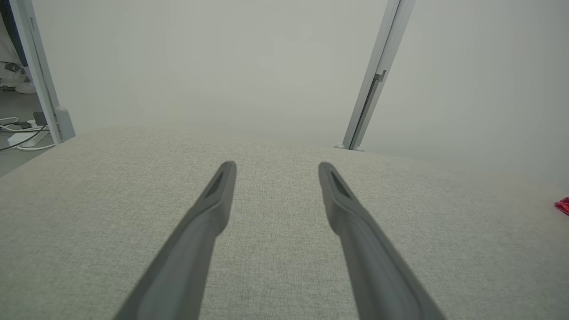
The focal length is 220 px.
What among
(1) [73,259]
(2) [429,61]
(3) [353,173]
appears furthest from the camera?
(2) [429,61]

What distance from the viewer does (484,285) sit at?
0.687 ft

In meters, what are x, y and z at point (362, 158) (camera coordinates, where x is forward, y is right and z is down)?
(0.430, 0.154, 0.012)

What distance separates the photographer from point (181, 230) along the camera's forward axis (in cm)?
6.8

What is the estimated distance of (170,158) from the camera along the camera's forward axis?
33.2cm

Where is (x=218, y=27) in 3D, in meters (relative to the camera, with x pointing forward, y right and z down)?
(0.602, -0.187, -0.347)

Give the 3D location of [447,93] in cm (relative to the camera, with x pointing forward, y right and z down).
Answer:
(68.0, 51.6, -18.5)

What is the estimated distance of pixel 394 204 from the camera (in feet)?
0.985

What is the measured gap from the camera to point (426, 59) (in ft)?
2.077

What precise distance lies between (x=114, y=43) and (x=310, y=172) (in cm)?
70.7

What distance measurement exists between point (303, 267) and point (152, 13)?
2.404 ft

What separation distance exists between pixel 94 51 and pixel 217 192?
0.842m

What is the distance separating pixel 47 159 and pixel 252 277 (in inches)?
13.83

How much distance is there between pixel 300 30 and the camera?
1.981ft

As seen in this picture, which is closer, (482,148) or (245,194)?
(245,194)

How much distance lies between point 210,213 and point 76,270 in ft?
0.633

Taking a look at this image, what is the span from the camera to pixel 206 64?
647 millimetres

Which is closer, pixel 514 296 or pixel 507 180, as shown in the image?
pixel 514 296

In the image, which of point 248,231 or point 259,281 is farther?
point 248,231

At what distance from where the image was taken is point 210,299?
0.170 meters

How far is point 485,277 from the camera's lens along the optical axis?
0.714 ft

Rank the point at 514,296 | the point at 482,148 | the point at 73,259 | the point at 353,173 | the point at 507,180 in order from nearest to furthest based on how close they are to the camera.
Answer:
the point at 73,259 → the point at 514,296 → the point at 353,173 → the point at 507,180 → the point at 482,148

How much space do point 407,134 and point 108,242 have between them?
0.824 metres
